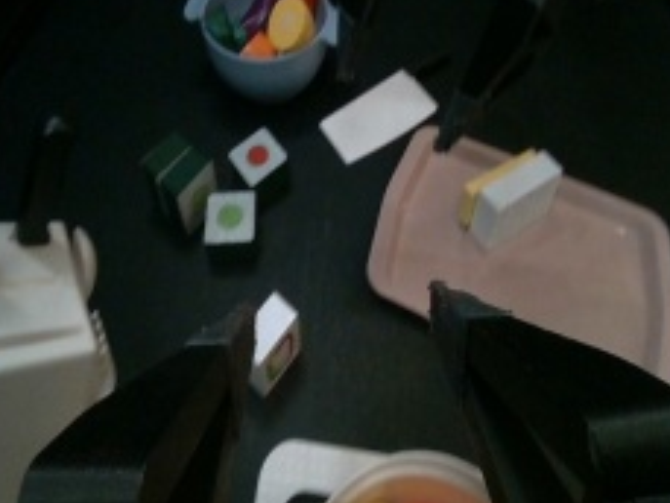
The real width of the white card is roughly 4.7 centimetres.
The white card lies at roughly 42.0 centimetres from the camera.
